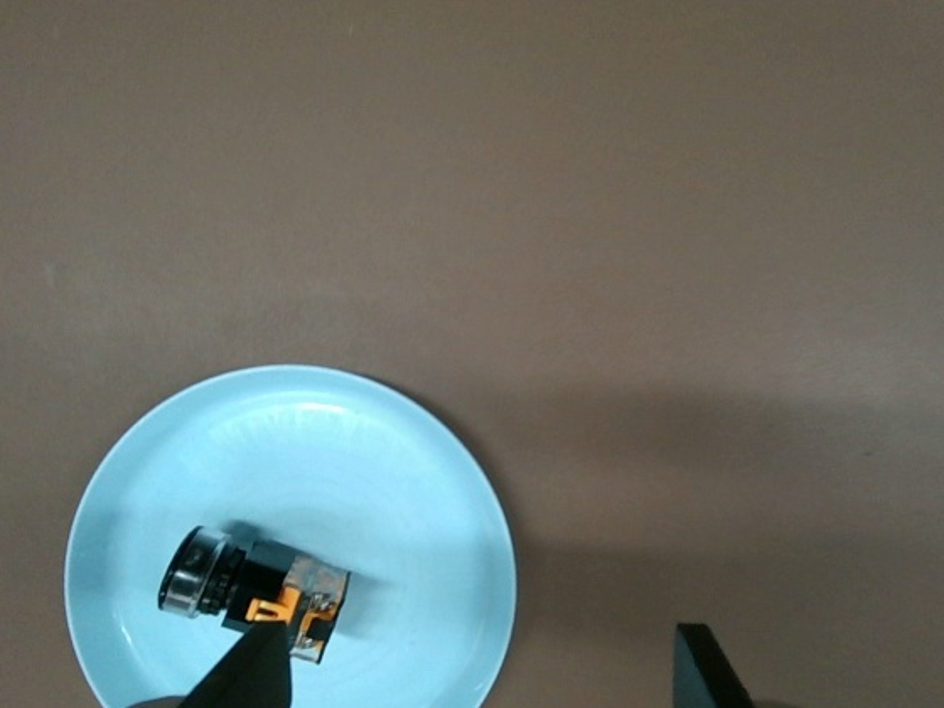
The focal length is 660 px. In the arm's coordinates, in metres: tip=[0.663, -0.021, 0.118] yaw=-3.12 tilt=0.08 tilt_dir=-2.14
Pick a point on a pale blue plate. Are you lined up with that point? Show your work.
Pale blue plate: pixel (368, 489)
Going straight down, the gripper lands at: (487, 553)
Offset right in the image ≈ -0.051 m
Offset up in the image ≈ 0.027 m
Image right, in the arm's axes = (cos(yaw), sin(yaw)) = (cos(-3.12), sin(-3.12)) = (-1.000, -0.022)
Image up, in the arm's axes = (-sin(yaw), cos(yaw)) = (0.022, -1.000)
Move = offset right · image right + offset up · image up = -0.051 · (-1.000, -0.022) + 0.027 · (0.022, -1.000) = (0.052, -0.026) m
Target = tip + move = (0.663, -0.021) + (0.052, -0.026) = (0.715, -0.047) m
Distance to move = √(0.052² + (-0.026)²) = 0.058 m
Lined up (within 0.02 m)? 0.058 ≥ 0.02, so no
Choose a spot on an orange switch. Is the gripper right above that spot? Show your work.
Orange switch: pixel (257, 594)
Going straight down, the gripper lands at: (487, 553)
Offset right in the image ≈ -0.088 m
Offset up in the image ≈ -0.008 m
Image right, in the arm's axes = (cos(yaw), sin(yaw)) = (cos(-3.12), sin(-3.12)) = (-1.000, -0.022)
Image up, in the arm's axes = (-sin(yaw), cos(yaw)) = (0.022, -1.000)
Move = offset right · image right + offset up · image up = -0.088 · (-1.000, -0.022) + (-0.008) · (0.022, -1.000) = (0.088, 0.010) m
Target = tip + move = (0.663, -0.021) + (0.088, 0.010) = (0.751, -0.011) m
Distance to move = √(0.088² + 0.010²) = 0.089 m
Lined up (within 0.02 m)? 0.089 ≥ 0.02, so no
